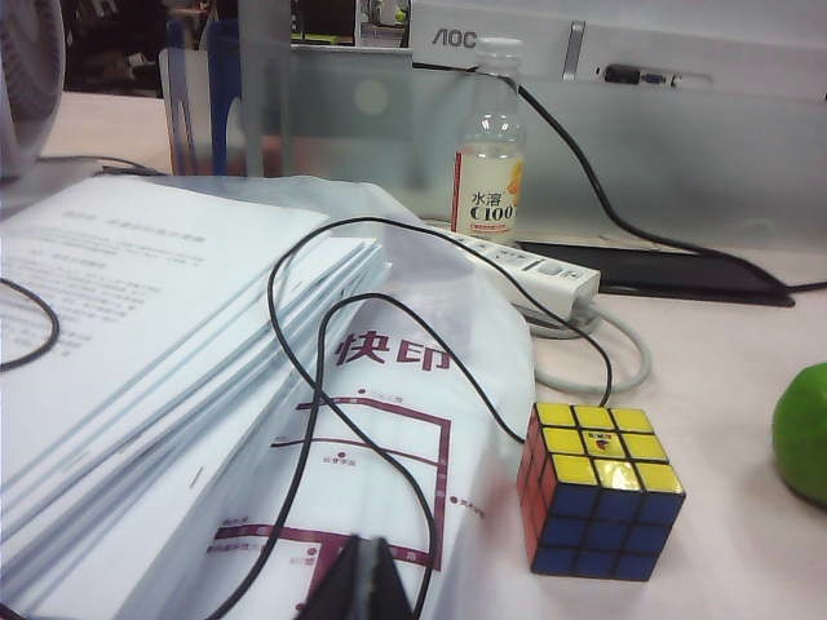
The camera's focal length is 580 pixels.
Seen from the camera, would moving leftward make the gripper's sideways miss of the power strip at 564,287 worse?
Yes.

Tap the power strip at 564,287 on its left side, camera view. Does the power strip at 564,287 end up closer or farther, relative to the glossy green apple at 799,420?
Closer.

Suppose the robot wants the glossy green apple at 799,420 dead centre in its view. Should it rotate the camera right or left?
Right.

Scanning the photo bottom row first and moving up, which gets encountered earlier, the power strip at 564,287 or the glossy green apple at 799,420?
The glossy green apple.

